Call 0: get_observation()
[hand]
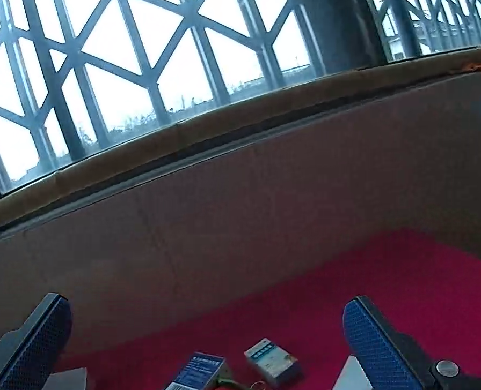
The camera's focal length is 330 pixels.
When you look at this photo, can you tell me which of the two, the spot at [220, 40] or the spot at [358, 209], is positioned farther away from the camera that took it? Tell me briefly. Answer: I think the spot at [220, 40].
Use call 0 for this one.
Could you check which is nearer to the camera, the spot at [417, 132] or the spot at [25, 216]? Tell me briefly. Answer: Should be the spot at [25, 216].
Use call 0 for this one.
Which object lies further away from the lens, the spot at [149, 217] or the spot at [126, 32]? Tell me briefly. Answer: The spot at [126, 32] is further away.
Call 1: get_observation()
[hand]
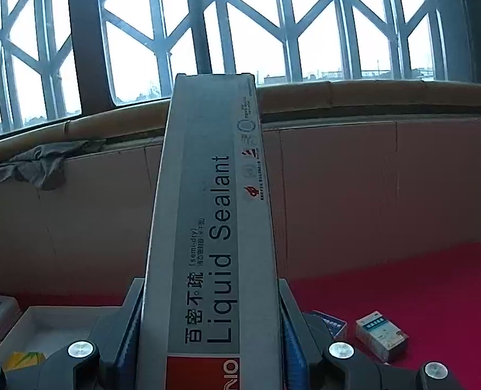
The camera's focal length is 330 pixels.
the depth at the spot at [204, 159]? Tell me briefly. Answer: It's roughly 131 mm from the lens.
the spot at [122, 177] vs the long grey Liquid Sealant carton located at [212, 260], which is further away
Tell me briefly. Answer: The spot at [122, 177].
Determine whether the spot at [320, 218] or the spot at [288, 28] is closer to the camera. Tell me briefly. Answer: It looks like the spot at [320, 218] is nearer.
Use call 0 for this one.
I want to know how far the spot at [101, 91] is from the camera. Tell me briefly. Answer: Roughly 641 mm from the viewpoint.
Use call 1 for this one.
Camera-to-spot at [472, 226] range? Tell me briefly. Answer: Roughly 548 mm.
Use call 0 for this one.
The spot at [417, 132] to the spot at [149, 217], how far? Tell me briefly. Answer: Around 543 mm, point to point.
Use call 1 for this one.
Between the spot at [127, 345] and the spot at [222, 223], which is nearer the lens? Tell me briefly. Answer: It's the spot at [127, 345].
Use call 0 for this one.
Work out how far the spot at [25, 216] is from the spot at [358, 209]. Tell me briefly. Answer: Just about 590 mm.
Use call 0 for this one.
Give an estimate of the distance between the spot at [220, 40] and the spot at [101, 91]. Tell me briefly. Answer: About 288 mm apart.
